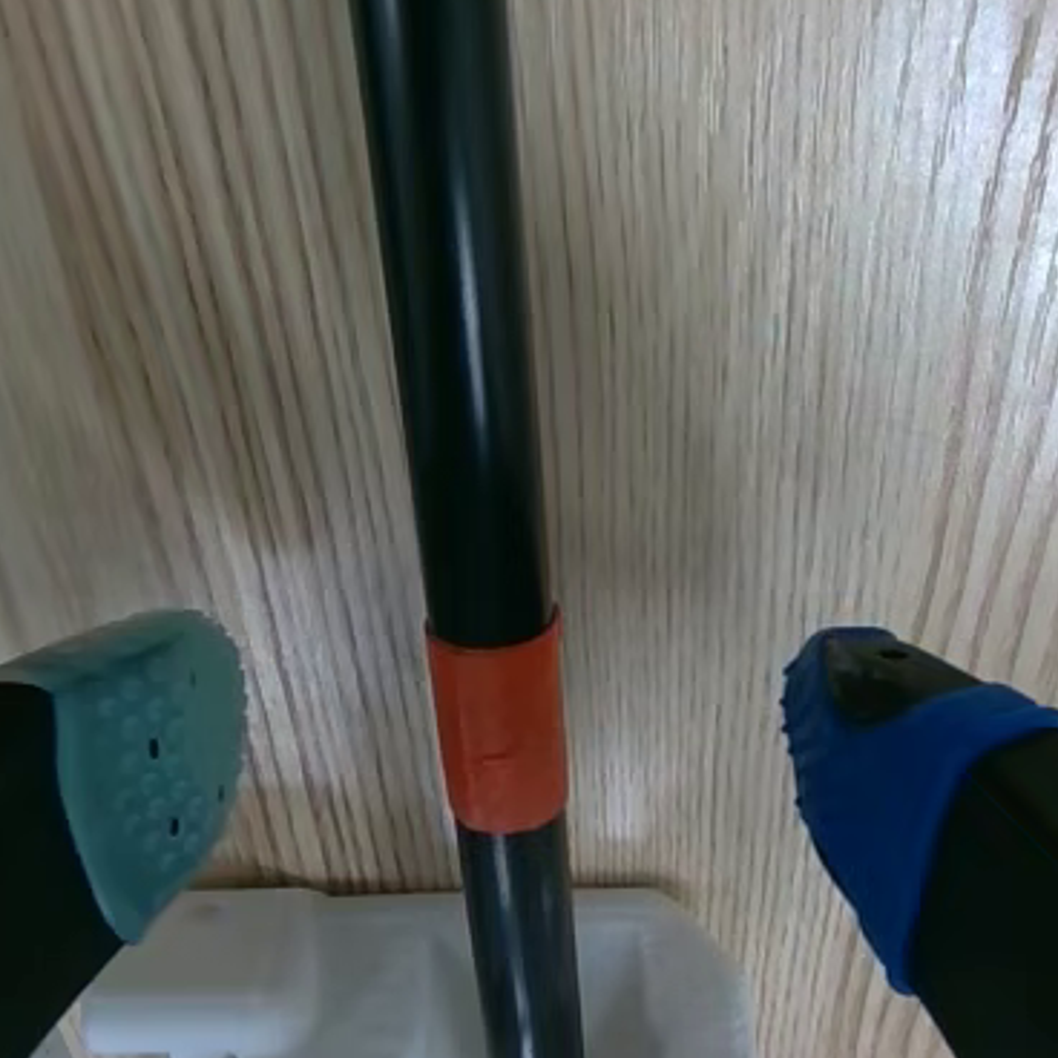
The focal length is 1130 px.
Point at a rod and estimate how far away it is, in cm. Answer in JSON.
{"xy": [429, 4], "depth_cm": 7.8}
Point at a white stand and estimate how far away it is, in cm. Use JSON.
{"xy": [314, 1022], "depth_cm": 14.3}
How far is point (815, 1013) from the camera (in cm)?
17.9
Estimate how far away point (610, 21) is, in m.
0.10
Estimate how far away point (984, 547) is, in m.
0.13
